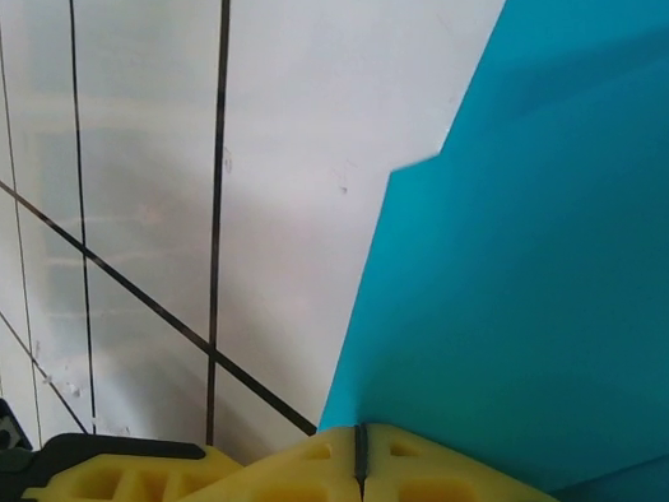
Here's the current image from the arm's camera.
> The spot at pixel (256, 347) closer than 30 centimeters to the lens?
yes
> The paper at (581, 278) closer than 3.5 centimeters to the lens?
no
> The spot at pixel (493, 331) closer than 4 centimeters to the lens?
no
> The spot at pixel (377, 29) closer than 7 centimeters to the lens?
no
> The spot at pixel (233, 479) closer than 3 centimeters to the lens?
no
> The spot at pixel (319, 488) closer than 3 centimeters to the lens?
no
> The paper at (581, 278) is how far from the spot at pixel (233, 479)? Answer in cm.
5.6 centimeters
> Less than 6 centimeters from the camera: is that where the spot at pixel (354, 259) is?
no
